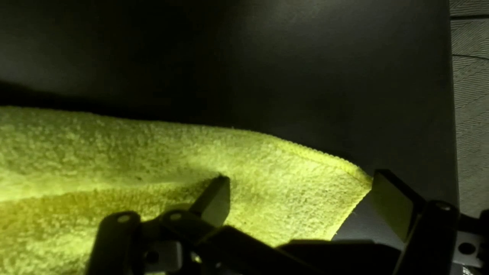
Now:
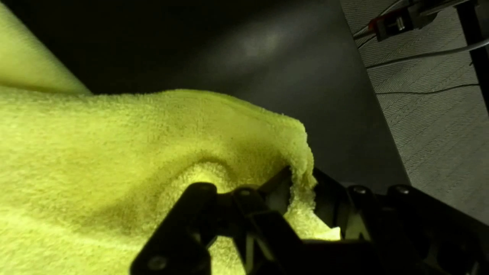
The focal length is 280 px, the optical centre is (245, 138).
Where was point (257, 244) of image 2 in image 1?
on the gripper
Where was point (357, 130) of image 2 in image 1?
[402, 126]
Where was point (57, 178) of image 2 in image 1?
out of view
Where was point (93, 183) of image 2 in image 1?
out of view
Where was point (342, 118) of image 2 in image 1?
[383, 106]
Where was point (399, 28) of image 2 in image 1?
out of view
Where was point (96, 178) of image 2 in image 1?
out of view
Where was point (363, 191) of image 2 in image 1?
on the gripper
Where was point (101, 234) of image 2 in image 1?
out of view
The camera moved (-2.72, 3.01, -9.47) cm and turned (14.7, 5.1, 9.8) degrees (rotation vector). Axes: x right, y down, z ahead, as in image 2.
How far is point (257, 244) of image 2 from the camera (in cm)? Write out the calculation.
Same point in image 1: it moves with the camera, so can't triangulate
Estimated depth ~ 9.8 cm
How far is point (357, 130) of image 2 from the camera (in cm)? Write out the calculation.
Same point in image 1: (402, 126)
Lens distortion: small
Without the rotation = (402, 126) rotated by (-14.7, -5.1, -9.8) degrees = (374, 173)
Disparity in y = 173 - 130 = 43 px
Pixels from centre = 173 - 138 = 35 px
Depth = (focal length * move down - pixels from centre * move ahead) / disparity = (280 * 3.01 - 35 * (-9.47)) / 43 = (842.8 - (-331.45)) / 43 = 1174.25 / 43 = 27.3 cm
